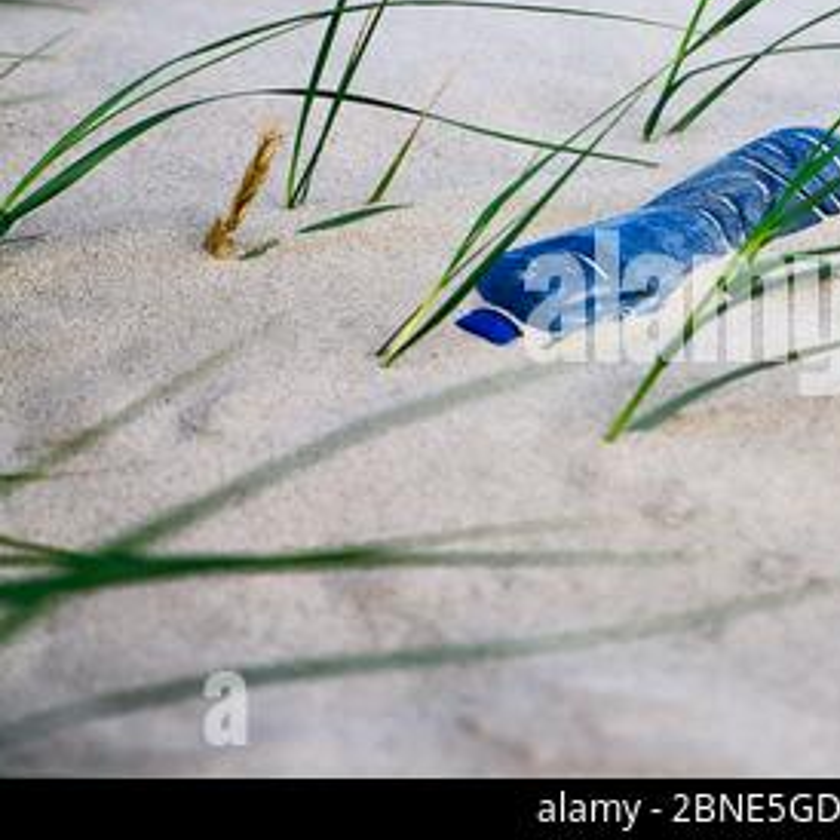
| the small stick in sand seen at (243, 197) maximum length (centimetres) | 7 |
